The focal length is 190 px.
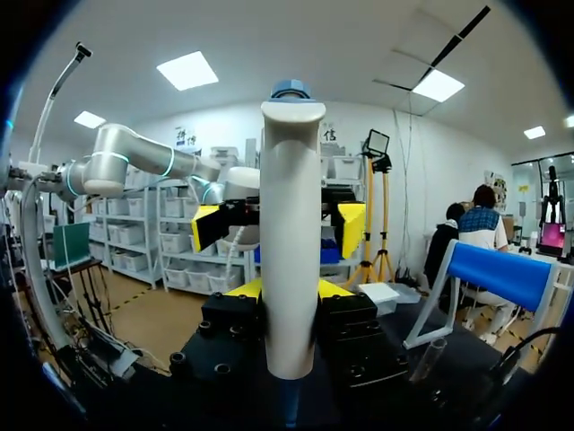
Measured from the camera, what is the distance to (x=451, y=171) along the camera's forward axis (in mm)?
2317

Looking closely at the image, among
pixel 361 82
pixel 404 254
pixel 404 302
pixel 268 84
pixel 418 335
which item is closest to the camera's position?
pixel 418 335

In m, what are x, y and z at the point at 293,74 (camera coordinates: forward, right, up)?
(1.801, 0.031, 1.596)

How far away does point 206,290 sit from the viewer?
186.9 centimetres

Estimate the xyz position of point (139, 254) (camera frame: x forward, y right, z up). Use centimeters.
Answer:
(213.4, -229.7, -66.4)

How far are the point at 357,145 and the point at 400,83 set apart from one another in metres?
1.087

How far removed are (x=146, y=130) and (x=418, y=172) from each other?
4549mm

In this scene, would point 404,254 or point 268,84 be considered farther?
point 404,254

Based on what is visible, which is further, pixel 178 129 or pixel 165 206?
pixel 178 129

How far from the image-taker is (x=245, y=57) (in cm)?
146.9

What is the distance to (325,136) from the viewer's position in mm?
2362

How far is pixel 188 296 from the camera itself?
1875 millimetres

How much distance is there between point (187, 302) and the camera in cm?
173.9

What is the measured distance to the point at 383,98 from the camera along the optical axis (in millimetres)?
2097

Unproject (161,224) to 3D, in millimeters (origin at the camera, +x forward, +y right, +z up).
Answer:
(2024, -1659, -171)

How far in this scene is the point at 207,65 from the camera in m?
1.451

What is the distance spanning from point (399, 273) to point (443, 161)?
78.15 inches

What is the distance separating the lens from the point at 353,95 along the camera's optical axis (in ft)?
7.081

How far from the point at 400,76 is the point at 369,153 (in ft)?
3.867

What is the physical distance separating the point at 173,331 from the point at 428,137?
413.8cm

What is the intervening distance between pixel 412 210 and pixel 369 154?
4.238ft

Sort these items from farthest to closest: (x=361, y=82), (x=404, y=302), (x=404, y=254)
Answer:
(x=404, y=254), (x=361, y=82), (x=404, y=302)

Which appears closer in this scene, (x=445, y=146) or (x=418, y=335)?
(x=418, y=335)
